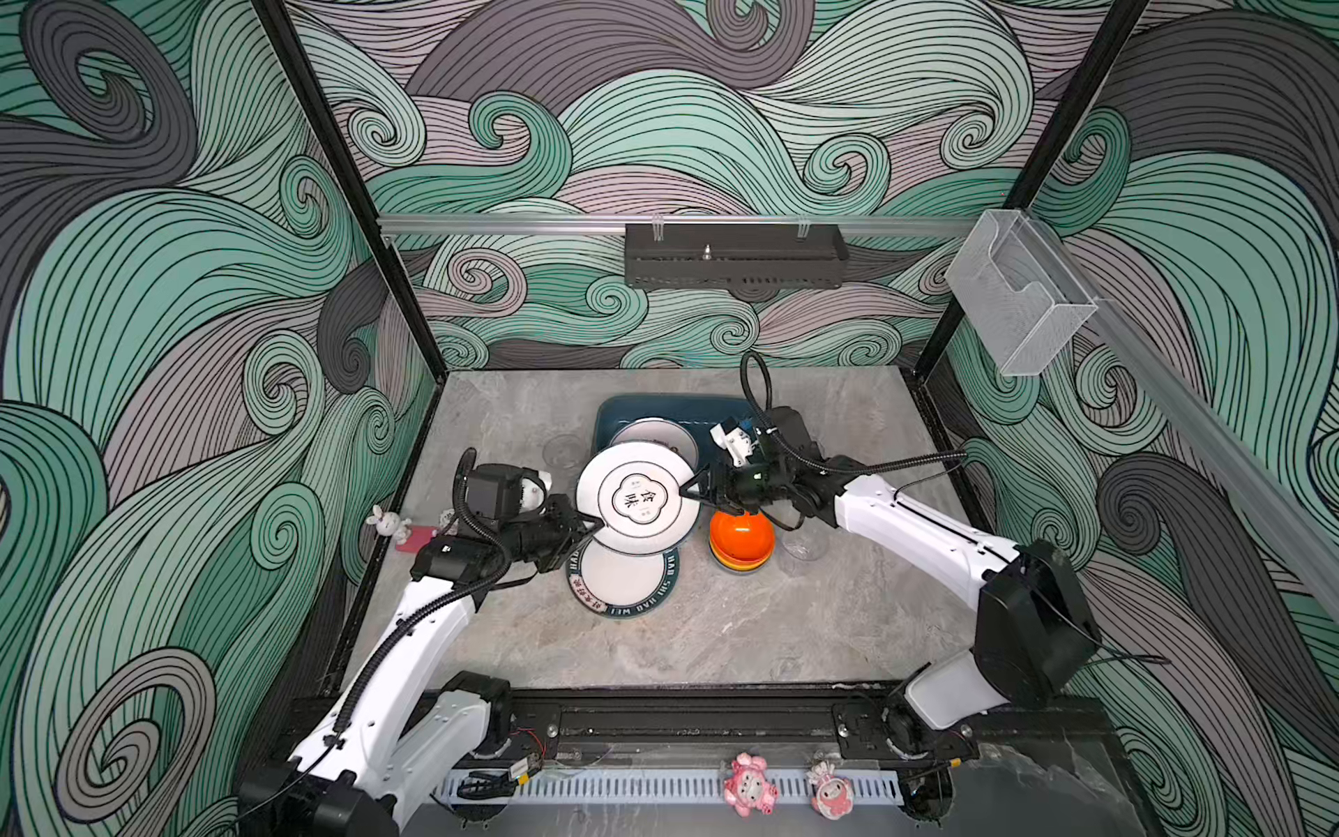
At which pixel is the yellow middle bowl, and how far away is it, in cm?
(735, 566), 86.2 cm
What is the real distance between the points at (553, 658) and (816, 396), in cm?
79.7
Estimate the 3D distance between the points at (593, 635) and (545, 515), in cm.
27.8
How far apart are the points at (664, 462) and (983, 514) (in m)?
0.712
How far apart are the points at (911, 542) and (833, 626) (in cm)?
40.3
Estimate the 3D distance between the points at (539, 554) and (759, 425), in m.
0.339
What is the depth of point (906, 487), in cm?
56.0
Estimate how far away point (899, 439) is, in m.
1.126
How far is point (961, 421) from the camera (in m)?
1.144
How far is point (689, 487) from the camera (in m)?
0.794
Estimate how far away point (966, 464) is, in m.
1.122
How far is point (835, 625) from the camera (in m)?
0.858
